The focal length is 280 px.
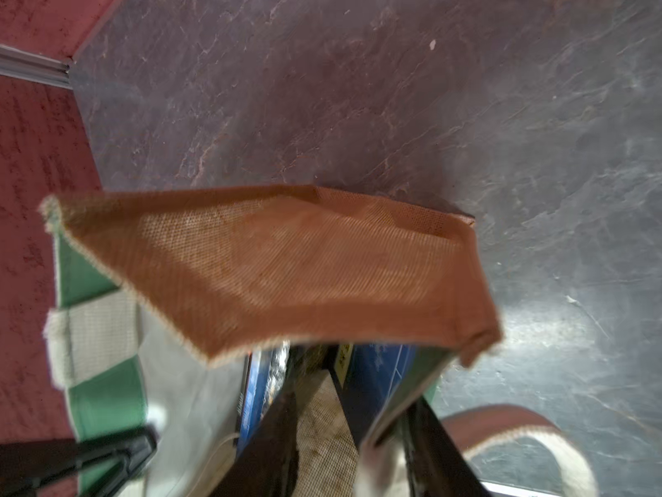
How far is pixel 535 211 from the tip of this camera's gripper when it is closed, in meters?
0.237

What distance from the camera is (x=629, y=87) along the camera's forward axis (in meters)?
0.193

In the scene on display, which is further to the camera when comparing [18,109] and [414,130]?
[18,109]

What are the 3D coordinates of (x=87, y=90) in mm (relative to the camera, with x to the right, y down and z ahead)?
(-464, -281, 552)

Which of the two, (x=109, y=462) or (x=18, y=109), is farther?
(x=18, y=109)

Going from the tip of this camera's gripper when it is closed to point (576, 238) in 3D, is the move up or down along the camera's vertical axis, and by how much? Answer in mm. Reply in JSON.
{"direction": "up", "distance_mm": 57}

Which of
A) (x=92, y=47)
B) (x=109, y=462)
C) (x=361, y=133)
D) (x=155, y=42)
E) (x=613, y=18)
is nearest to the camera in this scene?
(x=109, y=462)

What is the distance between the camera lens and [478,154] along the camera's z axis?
0.819ft

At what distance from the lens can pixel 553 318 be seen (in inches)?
9.57

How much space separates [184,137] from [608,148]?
0.511 metres

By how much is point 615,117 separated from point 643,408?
0.735ft

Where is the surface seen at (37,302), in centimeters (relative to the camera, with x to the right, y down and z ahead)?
(-53.2, 9.2, 53.4)

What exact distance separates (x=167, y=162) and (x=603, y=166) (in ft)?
1.828

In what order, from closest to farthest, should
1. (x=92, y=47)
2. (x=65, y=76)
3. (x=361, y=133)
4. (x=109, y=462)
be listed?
1. (x=109, y=462)
2. (x=361, y=133)
3. (x=92, y=47)
4. (x=65, y=76)

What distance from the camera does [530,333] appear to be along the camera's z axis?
10.00 inches

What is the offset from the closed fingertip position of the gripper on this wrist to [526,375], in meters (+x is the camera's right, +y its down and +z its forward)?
(0.185, 0.065, 0.166)

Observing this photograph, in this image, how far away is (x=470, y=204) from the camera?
260mm

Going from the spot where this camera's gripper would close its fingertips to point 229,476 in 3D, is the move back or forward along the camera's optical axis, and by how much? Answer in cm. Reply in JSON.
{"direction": "back", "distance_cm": 3.3}

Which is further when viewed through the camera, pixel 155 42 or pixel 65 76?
pixel 65 76

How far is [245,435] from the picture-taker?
0.215 m

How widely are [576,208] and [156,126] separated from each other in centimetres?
57.3

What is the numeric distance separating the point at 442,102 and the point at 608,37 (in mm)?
120

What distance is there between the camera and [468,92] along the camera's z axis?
24.6 cm

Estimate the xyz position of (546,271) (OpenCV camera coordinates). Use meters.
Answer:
(0.193, 0.019, 0.239)

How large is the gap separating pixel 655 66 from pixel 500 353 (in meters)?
0.244

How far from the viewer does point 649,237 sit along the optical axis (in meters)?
0.202

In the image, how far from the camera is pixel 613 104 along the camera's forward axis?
199 millimetres
